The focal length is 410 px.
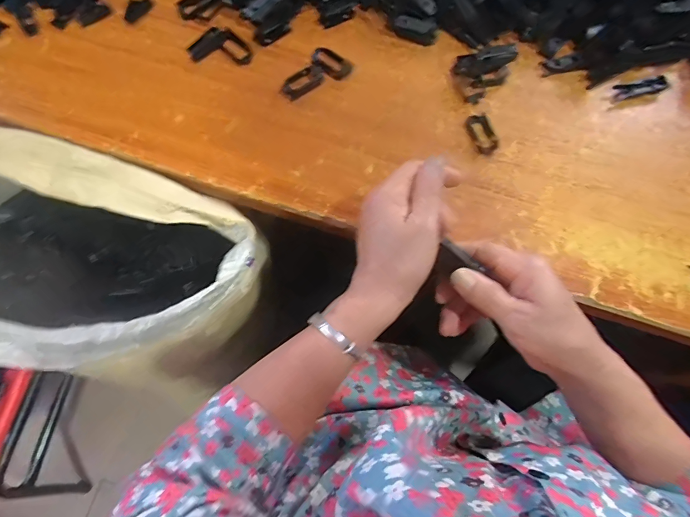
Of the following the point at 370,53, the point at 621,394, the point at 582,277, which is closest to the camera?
the point at 621,394

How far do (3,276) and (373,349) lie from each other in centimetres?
49.6

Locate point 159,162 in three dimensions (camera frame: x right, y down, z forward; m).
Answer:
(-0.200, -0.104, 0.438)

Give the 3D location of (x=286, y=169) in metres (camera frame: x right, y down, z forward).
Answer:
(-0.064, -0.095, 0.441)

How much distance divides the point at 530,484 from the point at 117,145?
47.8cm

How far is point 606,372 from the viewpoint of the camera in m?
0.31

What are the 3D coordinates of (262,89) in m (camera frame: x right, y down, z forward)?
(-0.094, -0.191, 0.465)

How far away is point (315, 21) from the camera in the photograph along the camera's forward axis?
19.67 inches

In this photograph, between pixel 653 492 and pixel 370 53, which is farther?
pixel 370 53

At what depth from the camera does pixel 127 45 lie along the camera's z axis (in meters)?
0.47

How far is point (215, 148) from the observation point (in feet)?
1.46

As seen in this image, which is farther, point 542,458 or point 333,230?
point 333,230

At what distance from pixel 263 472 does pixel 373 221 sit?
0.644ft

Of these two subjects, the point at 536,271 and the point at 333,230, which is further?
the point at 333,230

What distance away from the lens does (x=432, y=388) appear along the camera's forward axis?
0.47 m

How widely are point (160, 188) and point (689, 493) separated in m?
0.52

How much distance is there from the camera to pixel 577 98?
495mm

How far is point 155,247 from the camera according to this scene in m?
0.50

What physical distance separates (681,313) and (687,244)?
0.249 ft

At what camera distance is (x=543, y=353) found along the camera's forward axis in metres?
0.31

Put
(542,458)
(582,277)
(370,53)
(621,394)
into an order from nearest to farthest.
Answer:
1. (542,458)
2. (621,394)
3. (582,277)
4. (370,53)

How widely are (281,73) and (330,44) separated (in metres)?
0.07

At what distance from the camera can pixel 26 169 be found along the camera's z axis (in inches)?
16.40
